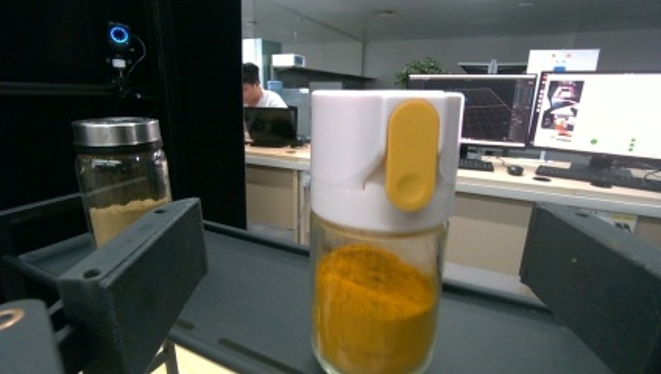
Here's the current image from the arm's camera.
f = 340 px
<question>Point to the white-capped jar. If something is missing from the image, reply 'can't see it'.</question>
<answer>column 381, row 234</answer>
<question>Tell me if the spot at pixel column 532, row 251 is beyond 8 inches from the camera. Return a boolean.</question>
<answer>False</answer>
